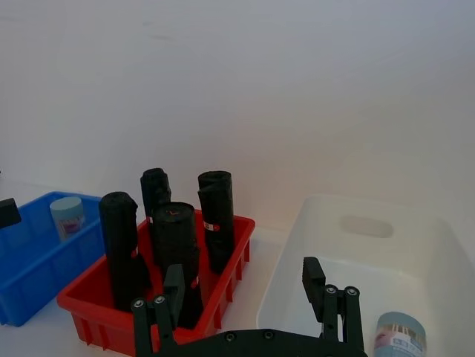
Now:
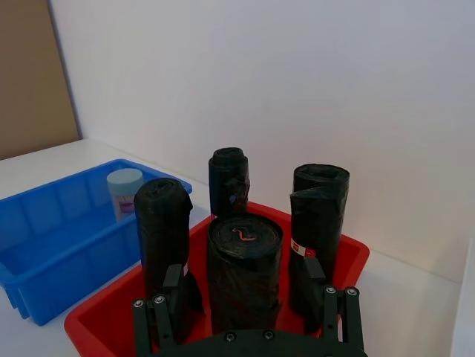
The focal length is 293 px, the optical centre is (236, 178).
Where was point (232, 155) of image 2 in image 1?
[156, 173]
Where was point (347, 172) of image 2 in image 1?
[229, 173]
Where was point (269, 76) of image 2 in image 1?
[173, 114]
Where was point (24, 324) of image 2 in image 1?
[2, 330]
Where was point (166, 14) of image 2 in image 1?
[83, 69]
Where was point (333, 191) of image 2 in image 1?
[222, 185]
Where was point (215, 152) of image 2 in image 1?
[144, 172]
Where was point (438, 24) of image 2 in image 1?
[270, 81]
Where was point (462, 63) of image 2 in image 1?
[286, 102]
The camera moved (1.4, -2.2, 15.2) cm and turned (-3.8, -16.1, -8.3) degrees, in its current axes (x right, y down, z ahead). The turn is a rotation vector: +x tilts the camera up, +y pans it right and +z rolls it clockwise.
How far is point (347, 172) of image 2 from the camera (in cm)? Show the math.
Same point in image 1: (229, 173)
Lens distortion: small
Without the rotation = (229, 173) rotated by (3.8, 16.1, 8.3) degrees = (315, 158)
Parallax in x = 315 - 347 = -32 px
Pixels from centre = 315 - 236 = 79 px
Depth = (focal length · move right - pixels from centre · move ahead) / parallax = (293 · 1.4 - 79 · 15.2) / (-32) = (410.2 - 1200.8) / (-32) = -790.6 / (-32) = 24.7 cm
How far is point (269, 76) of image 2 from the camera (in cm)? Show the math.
Same point in image 1: (173, 114)
Lens distortion: small
Without the rotation = (173, 114) rotated by (3.8, 16.1, 8.3) degrees = (267, 92)
Parallax in y = 92 - 76 = 16 px
Pixels from centre = 92 - 178 = -86 px
Depth = (focal length · move down - pixels from centre · move ahead) / parallax = (293 · (-2.2) - (-86) · 15.2) / 16 = (-644.6 - (-1307.2)) / 16 = 662.6 / 16 = 41.4 cm
